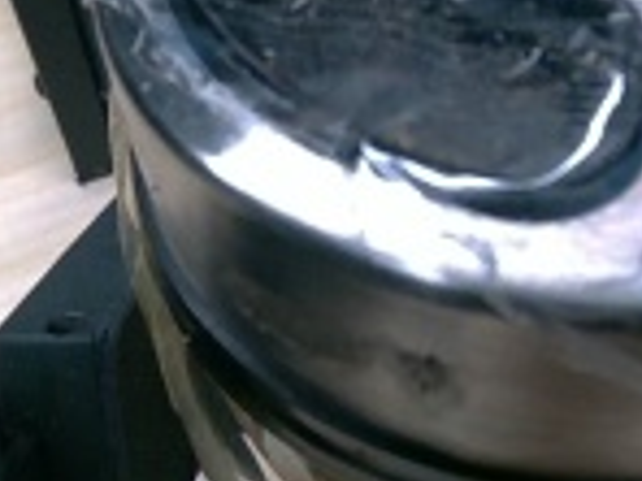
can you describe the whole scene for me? a shiny, silvery metal object with a rounded rim fills most of the view, with bright reflections along its top edge and a darker recessed area inside the rim. some black parts sit along the left side, and a pale, light-coloured surface shows behind them. the picture is fairly blurry.
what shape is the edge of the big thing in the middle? it's curved and rounded.
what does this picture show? it's a blurry close-up of a shiny metal object with a curved rim, next to some black parts on the left.
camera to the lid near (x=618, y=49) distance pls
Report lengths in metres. 0.055 m
